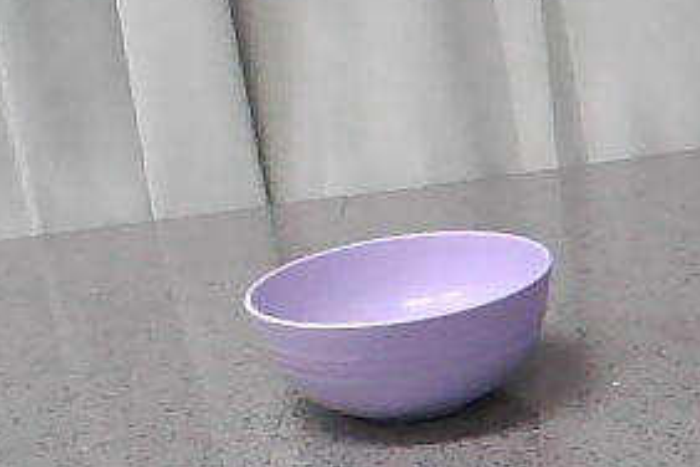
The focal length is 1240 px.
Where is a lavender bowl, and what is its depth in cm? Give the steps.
Pixel: (395, 324)
Edges: (266, 343), (545, 311)
Size in the image = sqrt((545 - 266)^2 + (343 - 311)^2) = 281 px
True size ≈ 11.4 cm
Distance from the camera = focal length * true size / size in the image = 1240 * 11.4 / 281 = 50.3 cm
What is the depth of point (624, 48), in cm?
97.4
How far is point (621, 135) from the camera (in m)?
0.992
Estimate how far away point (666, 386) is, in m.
0.524
